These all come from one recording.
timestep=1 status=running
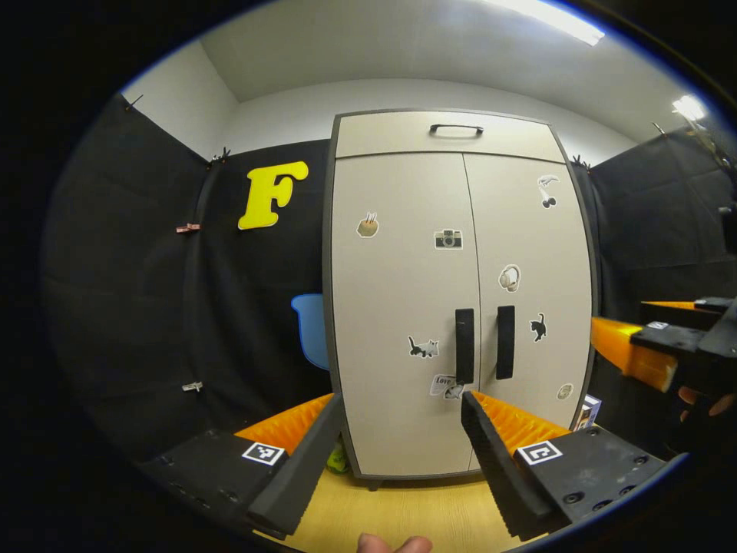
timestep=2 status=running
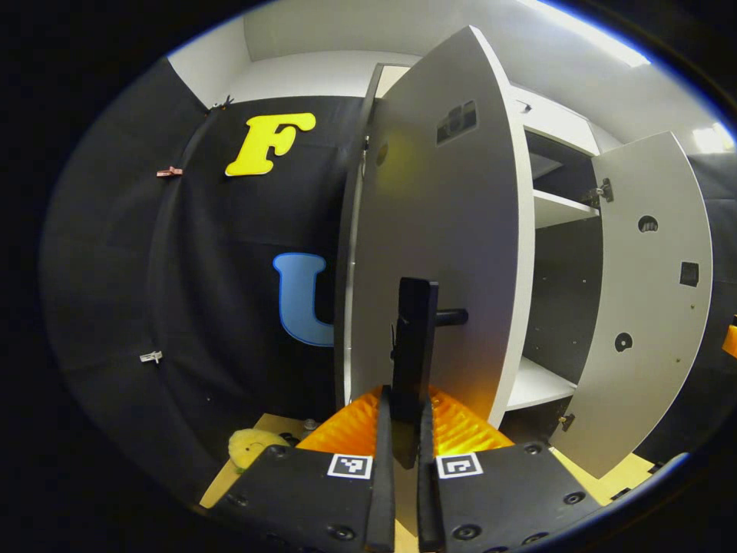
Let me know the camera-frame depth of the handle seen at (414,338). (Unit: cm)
10.5 cm
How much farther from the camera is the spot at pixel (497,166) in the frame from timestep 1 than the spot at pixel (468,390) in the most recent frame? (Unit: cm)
27.9 cm
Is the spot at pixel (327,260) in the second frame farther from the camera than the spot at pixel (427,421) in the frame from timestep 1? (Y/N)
Y
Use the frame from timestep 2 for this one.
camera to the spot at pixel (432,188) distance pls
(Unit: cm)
16.1 cm
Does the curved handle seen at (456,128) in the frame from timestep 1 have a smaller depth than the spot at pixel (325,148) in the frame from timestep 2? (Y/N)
Y
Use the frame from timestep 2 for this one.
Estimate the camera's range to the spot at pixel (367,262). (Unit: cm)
28.0 cm
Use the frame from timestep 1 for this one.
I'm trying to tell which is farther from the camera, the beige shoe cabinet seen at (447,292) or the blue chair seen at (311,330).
the blue chair
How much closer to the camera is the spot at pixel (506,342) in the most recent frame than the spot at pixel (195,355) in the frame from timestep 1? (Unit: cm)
67.0 cm
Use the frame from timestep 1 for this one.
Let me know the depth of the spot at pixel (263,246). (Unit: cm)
83.5 cm
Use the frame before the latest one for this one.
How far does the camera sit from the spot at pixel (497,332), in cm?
36.9 cm
